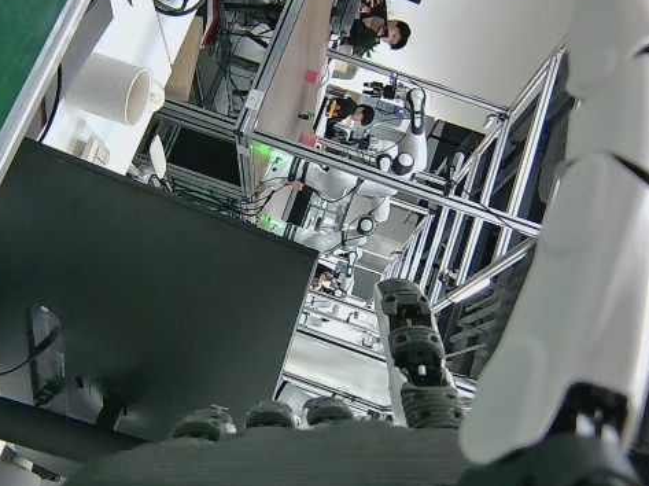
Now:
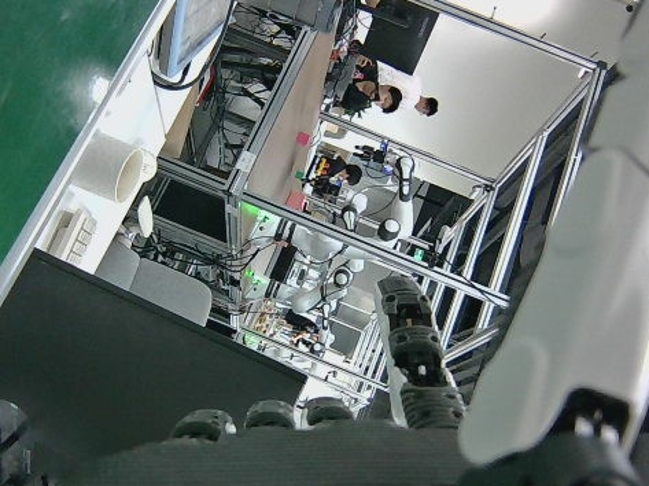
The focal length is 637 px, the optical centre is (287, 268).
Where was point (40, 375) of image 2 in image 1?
[67, 274]
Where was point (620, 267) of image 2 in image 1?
moved
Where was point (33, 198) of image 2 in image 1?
[45, 29]
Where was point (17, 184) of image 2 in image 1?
[29, 9]
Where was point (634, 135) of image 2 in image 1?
moved
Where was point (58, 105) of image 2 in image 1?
out of view
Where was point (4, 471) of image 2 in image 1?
[41, 377]
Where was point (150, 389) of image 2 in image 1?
[171, 277]
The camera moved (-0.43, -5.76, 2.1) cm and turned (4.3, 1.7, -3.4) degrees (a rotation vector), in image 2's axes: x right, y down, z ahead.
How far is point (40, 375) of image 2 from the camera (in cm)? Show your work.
In image 1: (67, 274)
Lens distortion: small
Corrected for the turn = (67, 274) rotated by (-4.3, -1.7, 3.4) degrees = (44, 308)
Parallax in y = 308 - 375 = -67 px
Pixels from centre = 308 - 268 = 40 px
Depth = (focal length · move down - pixels from centre · move ahead) / parallax = (637 · (-5.76) - 40 · 2.1) / (-67) = (-3669.12 - 84) / (-67) = -3753.12 / (-67) = 56.0 cm
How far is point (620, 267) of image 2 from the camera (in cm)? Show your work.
In image 1: it moved, so can't triangulate
Estimated depth ≈ 7.5 cm
